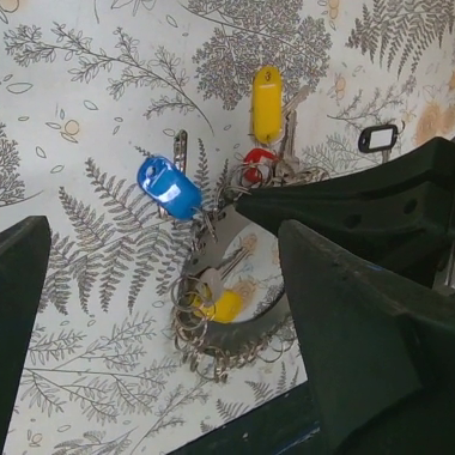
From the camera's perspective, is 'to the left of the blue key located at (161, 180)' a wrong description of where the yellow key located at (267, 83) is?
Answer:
yes
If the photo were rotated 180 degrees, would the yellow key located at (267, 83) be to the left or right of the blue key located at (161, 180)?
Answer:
left
